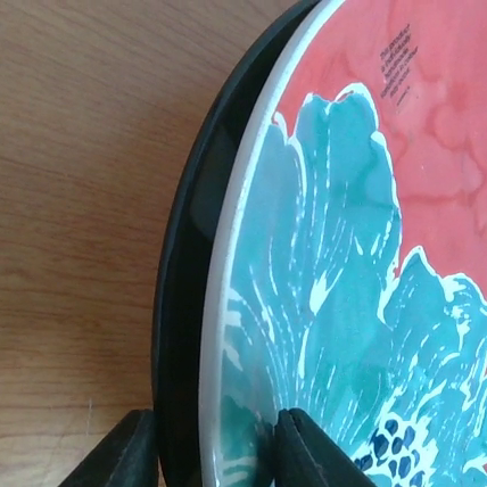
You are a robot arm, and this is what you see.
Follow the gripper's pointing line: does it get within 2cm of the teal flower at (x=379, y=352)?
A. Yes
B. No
B. No
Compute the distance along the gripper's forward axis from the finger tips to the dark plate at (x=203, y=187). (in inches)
0.6in
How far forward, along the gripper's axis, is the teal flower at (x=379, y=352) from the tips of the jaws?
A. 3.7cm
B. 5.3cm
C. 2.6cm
A. 3.7cm
